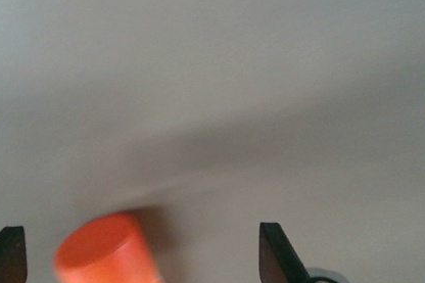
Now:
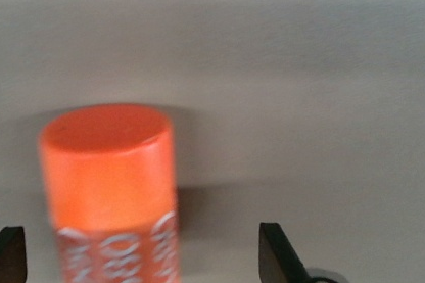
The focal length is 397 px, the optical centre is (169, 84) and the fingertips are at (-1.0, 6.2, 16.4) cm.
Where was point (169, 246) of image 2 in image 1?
out of view
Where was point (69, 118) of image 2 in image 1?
[70, 240]
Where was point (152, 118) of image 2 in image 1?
[121, 226]
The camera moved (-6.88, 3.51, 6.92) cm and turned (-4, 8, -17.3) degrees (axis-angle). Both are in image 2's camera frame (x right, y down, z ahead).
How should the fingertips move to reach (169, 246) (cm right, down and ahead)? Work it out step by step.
Same point in image 1: out of view, so can't triangulate
Depth ≈ 14.5 cm
Right of the camera = (x − centre x) × depth / focal length = (169 − 169) × 14.5 / 397 = 0.0 cm
Down from the camera = (y − centre y) × depth / focal length = (246 − 84) × 14.5 / 397 = 5.9 cm
From the fingertips = (right, down, depth) − fingertips = (0.0, 5.9, 14.5) − (-1.0, 6.2, 16.4) = (1.0, -0.3, -1.9) cm
Would the fingertips close on that exact spot? yes
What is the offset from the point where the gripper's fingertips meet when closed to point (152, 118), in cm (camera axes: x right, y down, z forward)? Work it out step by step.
Same point in image 1: (121, 226)
Lens distortion: small
Without the rotation = (121, 226) rotated by (4, -8, 17.3) degrees = (29, 171)
Parallax in x = 29 − 152 = -123 px
Pixels from centre = 29 − 169 = -140 px
Depth = (focal length × move right − pixels from centre × move ahead) / parallax = (397 × (-6.88) − (-140) × 6.92) / (-123) = (-2731.36 − (-968.8)) / (-123) = -1762.56 / (-123) = 14.3 cm
Right of the camera = (x − centre x) × depth / focal length = (152 − 169) × 14.3 / 397 = -0.6 cm
Down from the camera = (y − centre y) × depth / focal length = (118 − 84) × 14.3 / 397 = 1.2 cm
From the fingertips = (right, down, depth) − fingertips = (-0.6, 1.2, 14.3) − (-1.0, 6.2, 16.4) = (0.4, -5.0, -2.1) cm
Would the fingertips close on that exact spot? no
